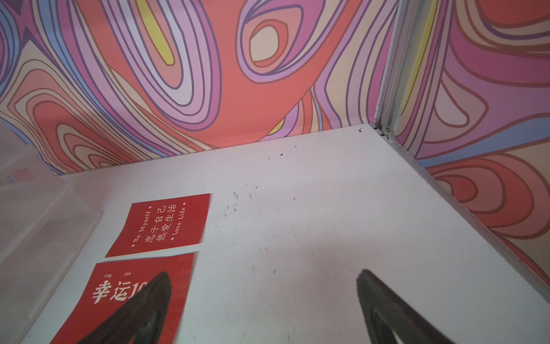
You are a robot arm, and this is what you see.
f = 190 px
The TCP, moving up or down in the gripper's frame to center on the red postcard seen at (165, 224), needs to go 12.7 cm down.
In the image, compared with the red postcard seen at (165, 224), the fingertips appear lower.
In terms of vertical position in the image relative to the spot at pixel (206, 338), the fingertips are further up.
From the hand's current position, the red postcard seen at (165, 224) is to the left.
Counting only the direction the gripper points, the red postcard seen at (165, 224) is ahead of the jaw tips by 18.6 cm.
